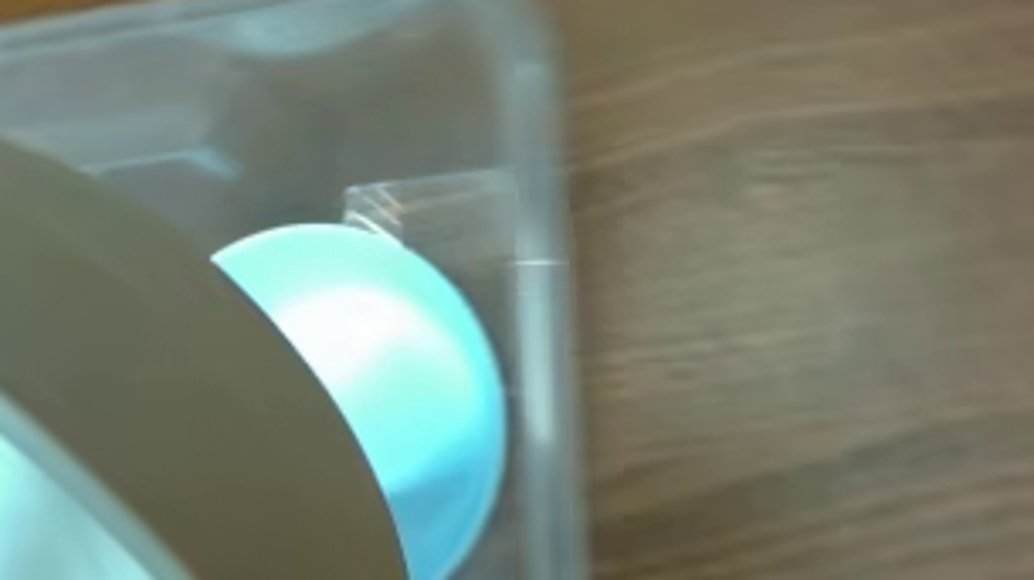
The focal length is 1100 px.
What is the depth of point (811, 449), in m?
0.336
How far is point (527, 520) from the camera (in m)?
0.358
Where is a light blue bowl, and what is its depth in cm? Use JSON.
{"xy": [381, 323], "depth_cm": 34.2}
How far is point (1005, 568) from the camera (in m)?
0.317
